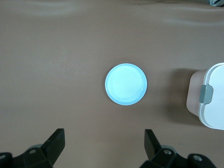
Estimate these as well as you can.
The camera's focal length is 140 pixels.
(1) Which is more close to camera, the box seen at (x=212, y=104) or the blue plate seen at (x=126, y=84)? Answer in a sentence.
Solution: The nearer one is the box.
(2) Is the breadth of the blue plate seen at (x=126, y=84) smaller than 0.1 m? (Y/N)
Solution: N
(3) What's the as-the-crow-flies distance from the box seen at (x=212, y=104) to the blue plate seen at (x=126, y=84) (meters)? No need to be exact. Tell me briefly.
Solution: ~0.33 m
